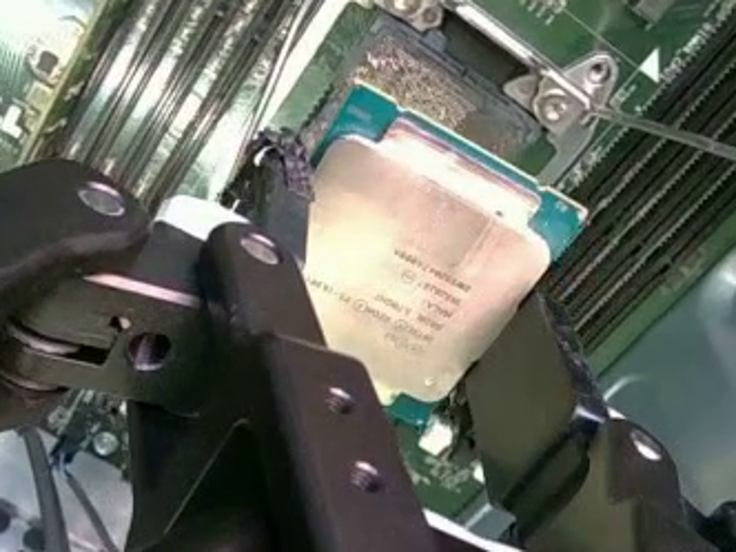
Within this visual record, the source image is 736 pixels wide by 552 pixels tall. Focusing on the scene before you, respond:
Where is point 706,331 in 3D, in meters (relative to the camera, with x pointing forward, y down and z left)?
(0.241, 0.015, -0.092)

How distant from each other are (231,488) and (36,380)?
3.0cm

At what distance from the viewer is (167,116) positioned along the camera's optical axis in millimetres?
228

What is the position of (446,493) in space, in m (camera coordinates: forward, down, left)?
(0.291, 0.073, -0.026)

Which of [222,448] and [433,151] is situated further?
[433,151]

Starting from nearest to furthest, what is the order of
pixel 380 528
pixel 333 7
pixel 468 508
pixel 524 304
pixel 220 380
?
1. pixel 380 528
2. pixel 220 380
3. pixel 524 304
4. pixel 333 7
5. pixel 468 508

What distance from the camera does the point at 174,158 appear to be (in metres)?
0.234

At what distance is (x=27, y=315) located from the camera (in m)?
0.099

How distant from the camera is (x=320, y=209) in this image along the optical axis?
0.148 metres

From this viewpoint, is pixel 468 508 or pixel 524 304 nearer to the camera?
pixel 524 304

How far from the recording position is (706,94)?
0.741 feet

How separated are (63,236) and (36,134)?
0.151 m

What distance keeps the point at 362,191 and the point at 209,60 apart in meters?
0.094

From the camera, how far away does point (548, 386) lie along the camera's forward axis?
140mm

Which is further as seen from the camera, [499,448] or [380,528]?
[499,448]

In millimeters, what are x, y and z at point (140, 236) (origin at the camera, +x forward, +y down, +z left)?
(109, -5, 28)

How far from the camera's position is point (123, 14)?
21.8 centimetres

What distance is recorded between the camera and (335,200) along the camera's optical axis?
0.147m

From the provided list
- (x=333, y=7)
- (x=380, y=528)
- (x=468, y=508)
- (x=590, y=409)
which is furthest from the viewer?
(x=468, y=508)

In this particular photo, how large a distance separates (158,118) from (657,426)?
0.507 ft

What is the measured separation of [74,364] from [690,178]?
0.181 meters

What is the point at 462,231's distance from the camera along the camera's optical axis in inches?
5.92

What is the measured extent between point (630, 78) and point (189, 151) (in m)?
0.114
